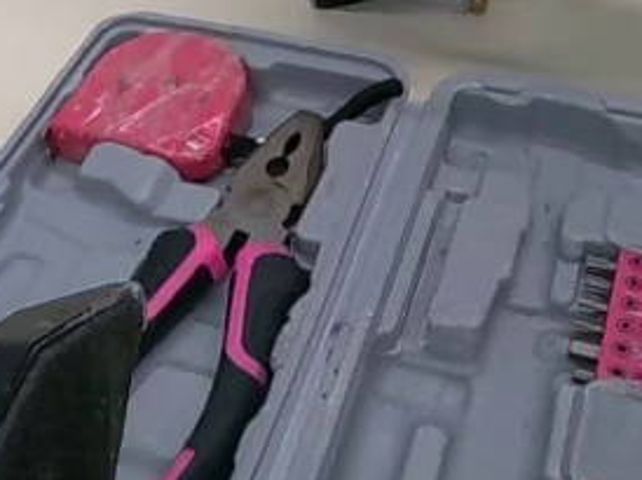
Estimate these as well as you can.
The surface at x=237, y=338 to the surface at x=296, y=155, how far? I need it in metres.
Estimated: 0.071 m.
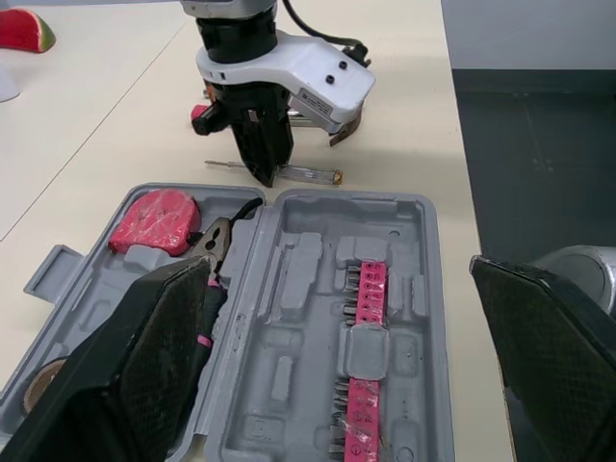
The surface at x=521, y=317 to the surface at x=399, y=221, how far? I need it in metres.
Estimated: 0.201 m.
